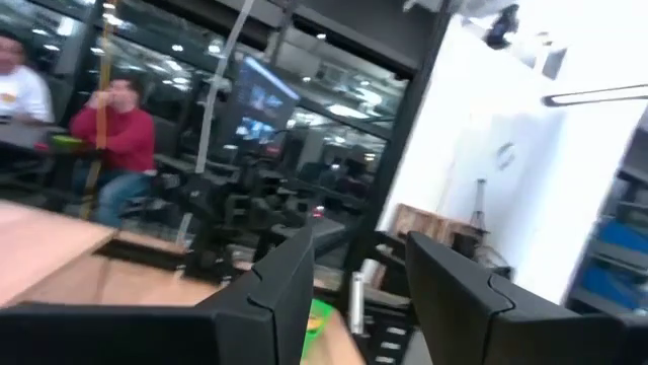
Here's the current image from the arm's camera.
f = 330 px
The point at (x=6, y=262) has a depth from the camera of 0.34 m.
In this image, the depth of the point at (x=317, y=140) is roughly 3.10 m.
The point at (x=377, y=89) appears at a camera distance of 3.16 m.
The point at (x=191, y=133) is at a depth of 2.93 m.
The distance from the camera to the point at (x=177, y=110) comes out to 2.91 m.
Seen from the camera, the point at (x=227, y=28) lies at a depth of 2.87 m.
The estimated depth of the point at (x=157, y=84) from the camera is 2.88 m.
